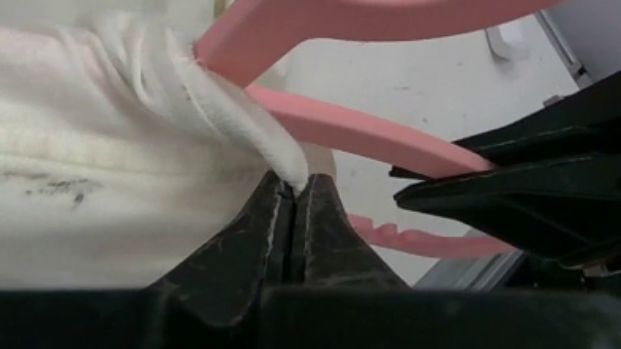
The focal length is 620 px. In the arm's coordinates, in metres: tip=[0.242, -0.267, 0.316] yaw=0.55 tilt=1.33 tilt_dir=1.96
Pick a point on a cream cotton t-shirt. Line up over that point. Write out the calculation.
Cream cotton t-shirt: at (5, 142)
Going straight down, the gripper lands at: (65, 301)
Gap right in the image: about -0.064 m
Gap up in the image: about 0.007 m
Image right, in the arm's axes = (cos(yaw), sin(yaw)) = (cos(0.55), sin(0.55)) = (0.853, 0.523)
Image up, in the arm's axes = (-sin(yaw), cos(yaw)) = (-0.523, 0.853)
Move = gap right * image right + gap up * image up = -0.064 * (0.853, 0.523) + 0.007 * (-0.523, 0.853) = (-0.058, -0.028) m
New position = tip + move = (0.242, -0.267) + (-0.058, -0.028) = (0.184, -0.295) m
Length of the move = sqrt((-0.058)^2 + (-0.028)^2) = 0.064 m
Lined up before the move (within 0.02 m)? 0.064 >= 0.02, so no
